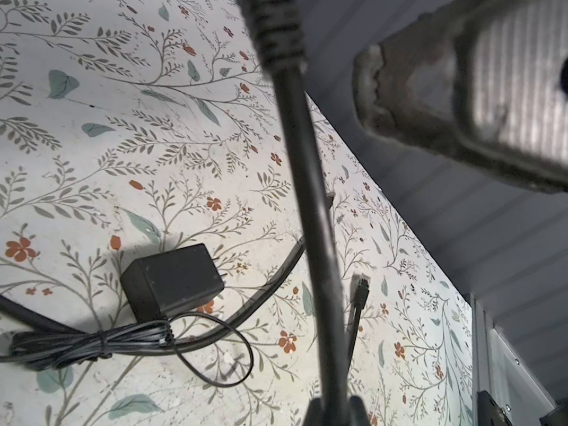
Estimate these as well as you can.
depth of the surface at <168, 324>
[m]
0.214 m.

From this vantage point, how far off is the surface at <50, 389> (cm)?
Looks like 18.8 cm.

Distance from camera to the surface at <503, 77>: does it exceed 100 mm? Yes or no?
no

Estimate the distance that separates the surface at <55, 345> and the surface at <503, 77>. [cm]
I get 21.2 cm.

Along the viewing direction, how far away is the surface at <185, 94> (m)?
It's 0.381 m away.

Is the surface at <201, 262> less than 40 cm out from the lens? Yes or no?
yes

